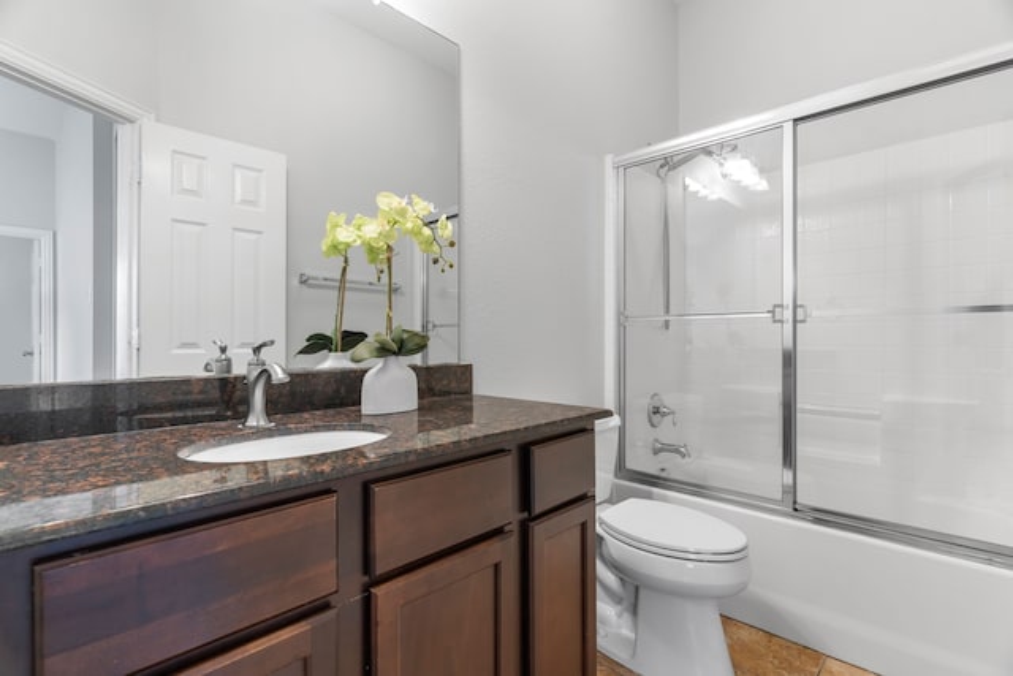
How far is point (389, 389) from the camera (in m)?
1.219
